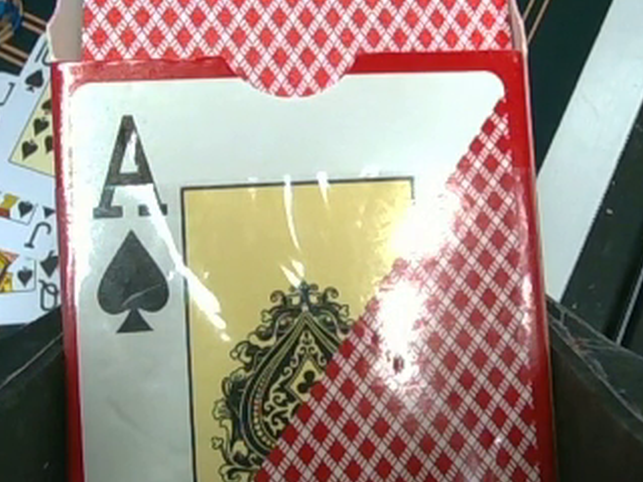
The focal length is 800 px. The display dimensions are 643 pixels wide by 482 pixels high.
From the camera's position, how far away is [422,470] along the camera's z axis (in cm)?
10.3

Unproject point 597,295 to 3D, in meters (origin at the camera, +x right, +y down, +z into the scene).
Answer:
(0.138, 0.027, 0.391)

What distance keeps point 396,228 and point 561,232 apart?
0.31 m

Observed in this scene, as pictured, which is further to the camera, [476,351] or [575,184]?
[575,184]

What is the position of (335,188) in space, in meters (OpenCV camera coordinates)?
(0.002, -0.007, 0.105)

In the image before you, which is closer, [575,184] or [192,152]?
[192,152]

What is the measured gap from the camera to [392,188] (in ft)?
0.35

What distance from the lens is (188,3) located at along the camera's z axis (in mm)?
110

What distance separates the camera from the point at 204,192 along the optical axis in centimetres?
10.5

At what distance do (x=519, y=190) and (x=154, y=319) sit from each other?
0.169 feet

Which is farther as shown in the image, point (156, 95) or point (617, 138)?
point (617, 138)

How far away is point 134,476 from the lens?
9.3 centimetres

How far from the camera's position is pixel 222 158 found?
0.345 feet

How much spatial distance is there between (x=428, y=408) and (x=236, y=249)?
0.03 m

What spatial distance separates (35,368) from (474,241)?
5.7 centimetres

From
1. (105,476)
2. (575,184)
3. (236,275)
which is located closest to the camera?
(105,476)

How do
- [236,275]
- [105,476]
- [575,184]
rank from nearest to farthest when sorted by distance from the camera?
[105,476] < [236,275] < [575,184]

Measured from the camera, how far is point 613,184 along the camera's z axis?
403 mm

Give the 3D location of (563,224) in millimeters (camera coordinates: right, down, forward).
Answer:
(122, -8, 395)

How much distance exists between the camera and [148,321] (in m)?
0.10

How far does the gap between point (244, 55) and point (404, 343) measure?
0.146 ft

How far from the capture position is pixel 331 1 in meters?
0.11
